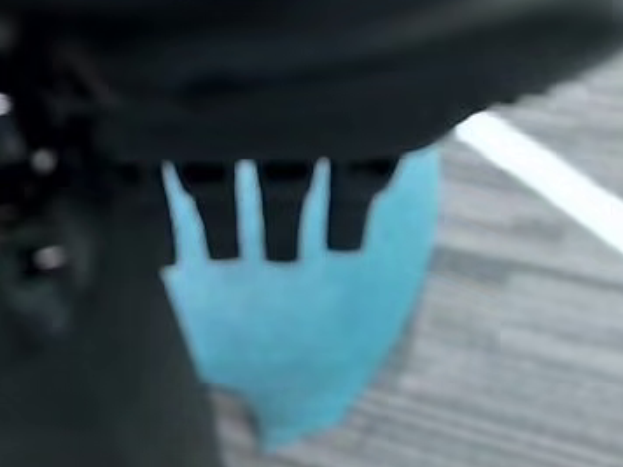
The estimated distance from the surface at (359, 243) to the surface at (30, 362) is 7.6cm.
Between the surface at (359, 243) and the surface at (116, 401), the nearer to the camera turns out to be the surface at (116, 401).
The direct distance between the surface at (574, 387) and the surface at (277, 427) works out to 33.0cm.
The surface at (77, 341) and the surface at (116, 401) are 1.4cm apart.
Between the surface at (574, 387) and the surface at (30, 362), the greater distance from the camera belongs to the surface at (574, 387).
The range from the camera to the surface at (189, 125) is 6.6cm.
